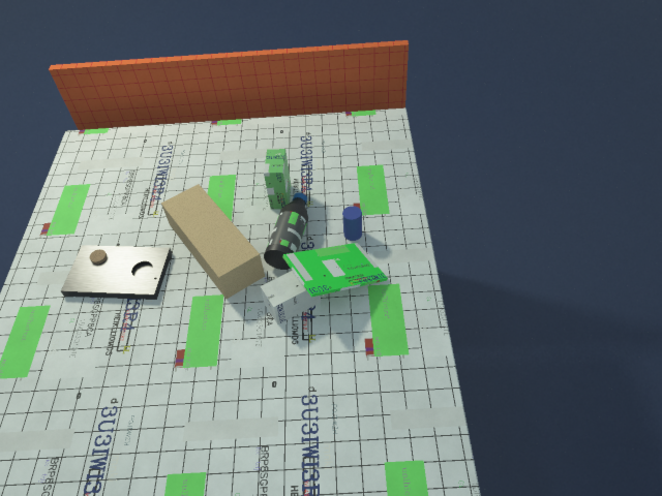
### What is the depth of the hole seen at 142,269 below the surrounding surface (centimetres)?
About 1cm

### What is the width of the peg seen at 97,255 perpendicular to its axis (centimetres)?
About 3cm

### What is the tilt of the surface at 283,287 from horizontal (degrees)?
About 0°

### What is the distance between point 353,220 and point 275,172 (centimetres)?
About 19cm

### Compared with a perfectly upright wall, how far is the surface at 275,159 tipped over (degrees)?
About 90°

